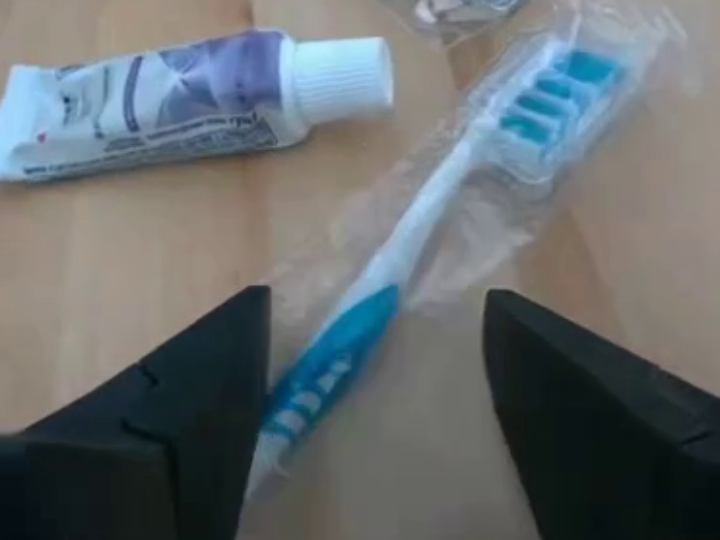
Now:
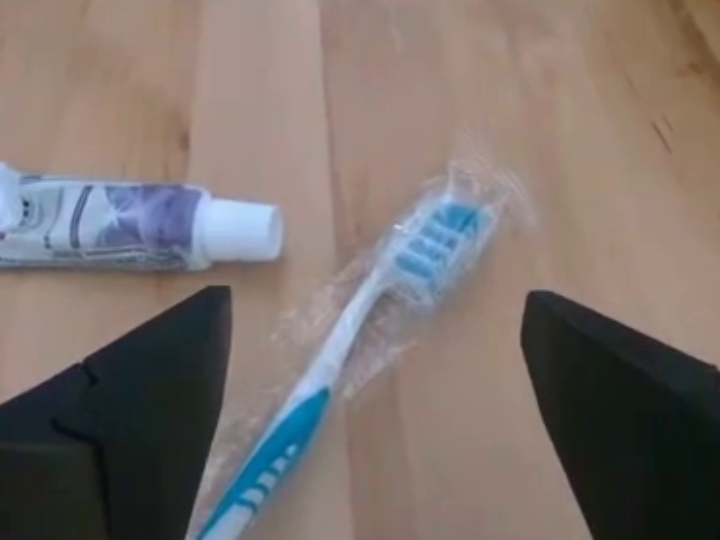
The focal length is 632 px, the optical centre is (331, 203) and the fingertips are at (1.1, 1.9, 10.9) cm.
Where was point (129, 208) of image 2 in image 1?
[194, 67]
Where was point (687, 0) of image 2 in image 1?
out of view
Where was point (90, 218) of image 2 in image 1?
[146, 91]
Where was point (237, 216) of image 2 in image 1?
[334, 58]
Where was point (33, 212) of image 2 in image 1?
[77, 106]
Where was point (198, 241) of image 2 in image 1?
[290, 95]
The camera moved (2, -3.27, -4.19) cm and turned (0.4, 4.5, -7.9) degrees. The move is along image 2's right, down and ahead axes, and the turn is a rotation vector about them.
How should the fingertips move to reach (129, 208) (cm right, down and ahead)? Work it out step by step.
In image 1: (194, 67)
Lens distortion: small
With the camera's turn undone = (194, 67) rotated by (-0.4, -4.5, 7.9) degrees = (162, 48)
Disparity in y = 48 − 208 = -160 px
Pixels from centre = 48 − 203 = -155 px
Depth = (focal length × move down − pixels from centre × move ahead) / disparity = (632 × (-3.27) − (-155) × (-4.19)) / (-160) = (-2066.64 − 649.45) / (-160) = -2716.09 / (-160) = 17.0 cm
Right of the camera = (x − centre x) × depth / focal length = (129 − 331) × 17.0 / 632 = -5.4 cm
Down from the camera = (y − centre y) × depth / focal length = (208 − 203) × 17.0 / 632 = 0.1 cm
Offset = (right, down, depth) − fingertips = (-5.4, 0.1, 17.0) − (1.1, 1.9, 10.9) = (-6.5, -1.8, 6.1) cm
Between the fingers? no
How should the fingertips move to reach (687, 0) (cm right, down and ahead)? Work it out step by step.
In image 1: out of view, so can't triangulate
Estimated depth ≈ 23.7 cm
Right of the camera ≈ 13.5 cm
Down from the camera ≈ -7.7 cm
Offset = (right, down, depth) − fingertips = (13.5, -7.7, 23.7) − (1.1, 1.9, 10.9) = (12.4, -9.6, 12.8) cm
Between the fingers? no
